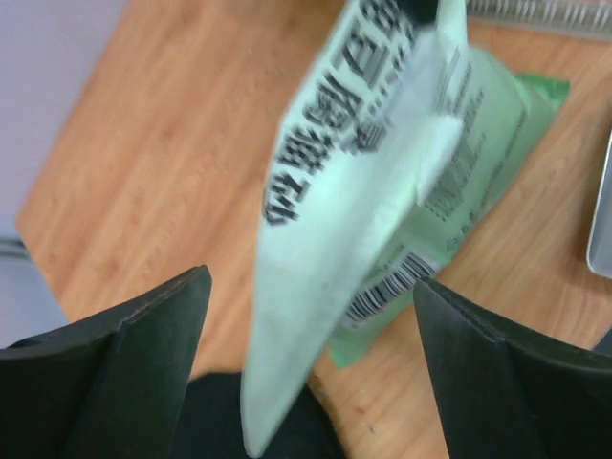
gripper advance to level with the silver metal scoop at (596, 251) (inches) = 2.1
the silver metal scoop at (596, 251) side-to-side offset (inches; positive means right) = 6.5
